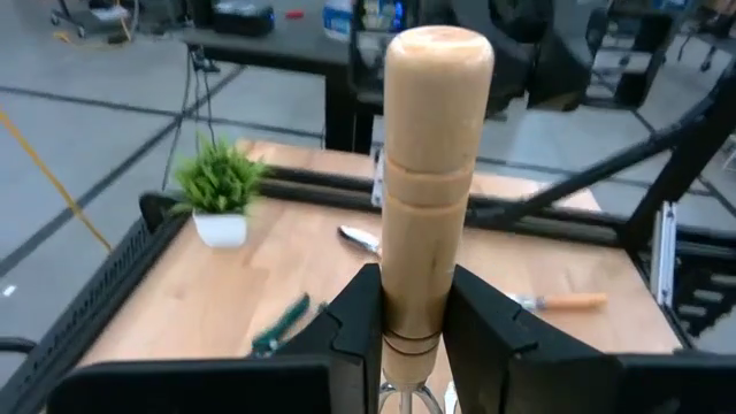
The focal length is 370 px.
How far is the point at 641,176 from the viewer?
2.646m

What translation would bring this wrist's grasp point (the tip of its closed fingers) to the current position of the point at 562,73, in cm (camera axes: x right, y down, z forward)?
(7.7, -8.1, 5.7)

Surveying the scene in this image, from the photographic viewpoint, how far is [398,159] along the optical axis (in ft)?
0.224

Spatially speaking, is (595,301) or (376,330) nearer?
(376,330)

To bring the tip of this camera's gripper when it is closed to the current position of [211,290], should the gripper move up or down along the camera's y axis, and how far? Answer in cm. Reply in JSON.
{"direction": "down", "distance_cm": 8.7}

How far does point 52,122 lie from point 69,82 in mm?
754

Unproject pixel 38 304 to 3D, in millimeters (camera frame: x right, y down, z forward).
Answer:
(-1358, 383, 1504)

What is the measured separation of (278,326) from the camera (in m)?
0.445

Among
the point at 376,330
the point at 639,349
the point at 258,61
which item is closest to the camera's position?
the point at 376,330

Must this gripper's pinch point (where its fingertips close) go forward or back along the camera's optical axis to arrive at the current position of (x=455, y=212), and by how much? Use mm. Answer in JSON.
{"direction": "back", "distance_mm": 36}

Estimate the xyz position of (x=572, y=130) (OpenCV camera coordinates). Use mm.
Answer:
(1701, -675, 3121)

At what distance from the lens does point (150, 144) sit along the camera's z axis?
2.494m

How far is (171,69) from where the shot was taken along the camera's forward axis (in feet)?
11.568

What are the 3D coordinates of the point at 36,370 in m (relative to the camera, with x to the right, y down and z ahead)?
(-0.344, 0.165, 0.380)

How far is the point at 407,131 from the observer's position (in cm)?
6.4

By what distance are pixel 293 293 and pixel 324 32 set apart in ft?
2.450

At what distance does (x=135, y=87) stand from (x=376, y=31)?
366.2 cm

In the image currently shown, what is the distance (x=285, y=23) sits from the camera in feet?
3.300

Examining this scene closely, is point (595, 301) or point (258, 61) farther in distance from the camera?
point (258, 61)

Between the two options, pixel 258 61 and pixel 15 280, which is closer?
pixel 258 61

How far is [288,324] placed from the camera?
0.452 m

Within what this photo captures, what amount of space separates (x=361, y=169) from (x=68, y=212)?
6.454ft

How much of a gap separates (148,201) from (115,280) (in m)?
0.157

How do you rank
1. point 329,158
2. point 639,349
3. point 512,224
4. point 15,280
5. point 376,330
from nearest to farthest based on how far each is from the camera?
1. point 376,330
2. point 639,349
3. point 512,224
4. point 329,158
5. point 15,280

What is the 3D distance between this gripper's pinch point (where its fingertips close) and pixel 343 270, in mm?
442

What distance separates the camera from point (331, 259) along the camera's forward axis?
0.560 m

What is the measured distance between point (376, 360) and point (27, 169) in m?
2.922
